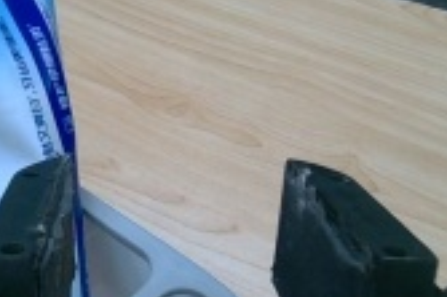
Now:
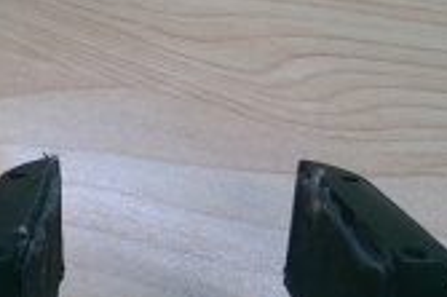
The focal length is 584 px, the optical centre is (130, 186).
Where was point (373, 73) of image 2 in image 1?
out of view
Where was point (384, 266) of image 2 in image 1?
on the gripper
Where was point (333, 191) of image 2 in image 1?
on the gripper
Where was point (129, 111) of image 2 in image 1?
out of view
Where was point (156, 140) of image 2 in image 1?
out of view
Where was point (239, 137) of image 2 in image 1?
out of view
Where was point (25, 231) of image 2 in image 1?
on the gripper
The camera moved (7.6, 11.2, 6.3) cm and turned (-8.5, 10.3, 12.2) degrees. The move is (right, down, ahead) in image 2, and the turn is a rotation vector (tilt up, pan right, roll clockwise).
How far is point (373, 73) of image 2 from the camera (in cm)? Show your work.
Match in image 1: out of view, so can't triangulate
Depth ≈ 15.4 cm
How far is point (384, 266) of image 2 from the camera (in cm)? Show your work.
Match in image 1: it moves with the camera, so can't triangulate
Depth ≈ 7.3 cm
